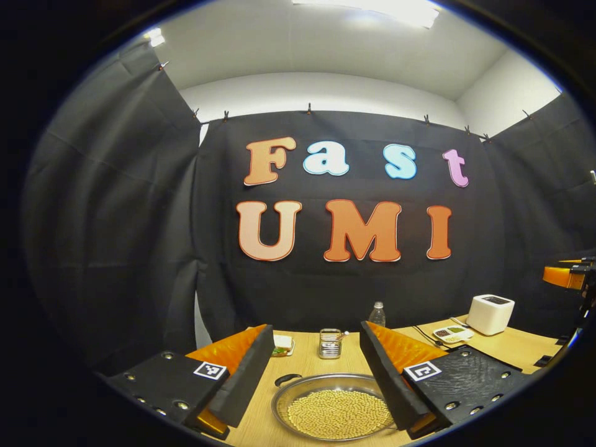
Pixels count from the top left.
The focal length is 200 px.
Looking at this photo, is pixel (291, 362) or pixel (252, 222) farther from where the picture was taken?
Pixel (252, 222).

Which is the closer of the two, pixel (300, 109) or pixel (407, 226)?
Pixel (407, 226) is the nearer one.

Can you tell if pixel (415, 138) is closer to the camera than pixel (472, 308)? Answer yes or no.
no

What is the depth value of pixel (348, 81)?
Depth: 1037 mm.

